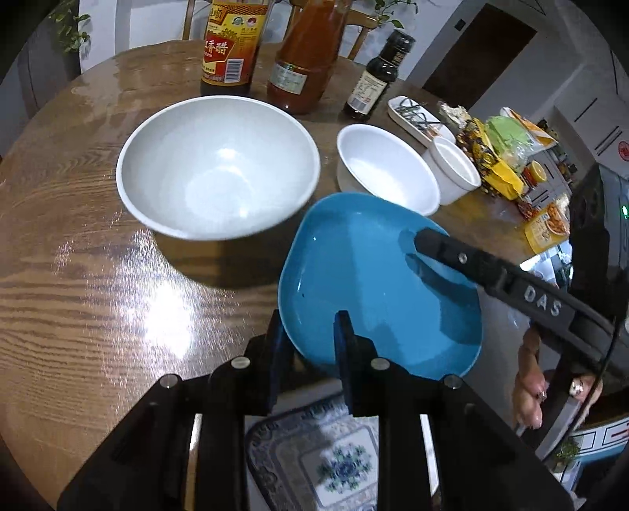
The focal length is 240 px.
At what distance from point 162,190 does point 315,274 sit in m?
0.132

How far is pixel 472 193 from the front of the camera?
1.193 ft

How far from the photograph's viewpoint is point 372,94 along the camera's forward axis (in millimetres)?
269

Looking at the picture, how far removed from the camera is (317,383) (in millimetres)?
153

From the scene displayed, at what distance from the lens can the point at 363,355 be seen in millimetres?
89

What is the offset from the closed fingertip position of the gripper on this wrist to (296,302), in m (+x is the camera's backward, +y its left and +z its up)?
(-0.004, 0.011, 0.009)

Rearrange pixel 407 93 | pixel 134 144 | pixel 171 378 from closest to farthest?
pixel 171 378
pixel 134 144
pixel 407 93

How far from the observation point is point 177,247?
15.9cm

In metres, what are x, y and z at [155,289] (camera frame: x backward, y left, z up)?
(-0.141, 0.112, -0.023)

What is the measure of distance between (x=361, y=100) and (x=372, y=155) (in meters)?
0.109

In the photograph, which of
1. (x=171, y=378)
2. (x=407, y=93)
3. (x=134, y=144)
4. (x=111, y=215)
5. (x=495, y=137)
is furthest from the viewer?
(x=407, y=93)

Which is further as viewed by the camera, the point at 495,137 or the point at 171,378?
the point at 495,137

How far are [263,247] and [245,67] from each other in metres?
0.199

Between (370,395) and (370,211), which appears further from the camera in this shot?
(370,211)

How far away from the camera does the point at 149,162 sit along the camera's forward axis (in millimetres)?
139

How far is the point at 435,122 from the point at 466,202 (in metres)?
0.195

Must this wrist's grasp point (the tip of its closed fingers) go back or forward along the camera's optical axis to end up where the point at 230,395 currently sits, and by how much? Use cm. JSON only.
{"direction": "back", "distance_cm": 6.9}

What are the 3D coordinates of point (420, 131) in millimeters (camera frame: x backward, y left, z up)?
(-343, -180, 213)

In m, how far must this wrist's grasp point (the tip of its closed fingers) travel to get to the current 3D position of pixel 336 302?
0.020

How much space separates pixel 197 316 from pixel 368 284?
11.9 cm

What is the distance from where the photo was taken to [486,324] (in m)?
0.238

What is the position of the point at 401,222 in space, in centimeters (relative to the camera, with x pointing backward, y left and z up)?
(-17.1, -6.4, 2.6)

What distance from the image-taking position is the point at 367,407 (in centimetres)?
6.9

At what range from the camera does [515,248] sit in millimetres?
360

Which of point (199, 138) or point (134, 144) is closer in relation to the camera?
point (134, 144)

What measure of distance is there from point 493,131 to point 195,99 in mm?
528

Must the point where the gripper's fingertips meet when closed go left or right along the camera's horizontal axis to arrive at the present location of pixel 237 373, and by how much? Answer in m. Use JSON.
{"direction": "left", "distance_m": 0.026}
